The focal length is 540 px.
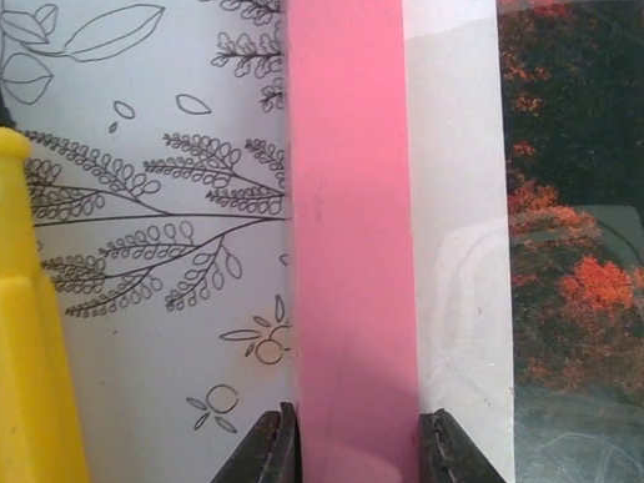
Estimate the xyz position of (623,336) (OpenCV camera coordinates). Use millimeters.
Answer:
(61, 19, 106)

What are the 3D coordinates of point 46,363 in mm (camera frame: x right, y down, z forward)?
(-46, 21, 92)

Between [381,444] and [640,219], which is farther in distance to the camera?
[640,219]

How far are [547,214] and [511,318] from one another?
22mm

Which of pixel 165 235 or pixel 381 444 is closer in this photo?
pixel 381 444

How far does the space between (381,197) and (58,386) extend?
0.064 m

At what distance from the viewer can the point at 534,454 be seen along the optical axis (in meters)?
0.103

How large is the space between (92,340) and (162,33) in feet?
0.201

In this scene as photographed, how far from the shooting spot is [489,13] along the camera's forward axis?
108mm

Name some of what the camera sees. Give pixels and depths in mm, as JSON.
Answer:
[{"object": "pink rail", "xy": [345, 199], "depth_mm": 90}, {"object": "yellow-handled screwdriver", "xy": [4, 321], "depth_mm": 87}]

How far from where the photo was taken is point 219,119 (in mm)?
109

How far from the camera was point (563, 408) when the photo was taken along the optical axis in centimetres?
10.4

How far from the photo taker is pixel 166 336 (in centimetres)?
10.5

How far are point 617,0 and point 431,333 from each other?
8.0 cm

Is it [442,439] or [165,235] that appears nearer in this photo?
[442,439]

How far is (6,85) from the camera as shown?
10.5 centimetres

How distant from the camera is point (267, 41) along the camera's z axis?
11.1 centimetres

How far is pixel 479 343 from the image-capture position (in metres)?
0.104
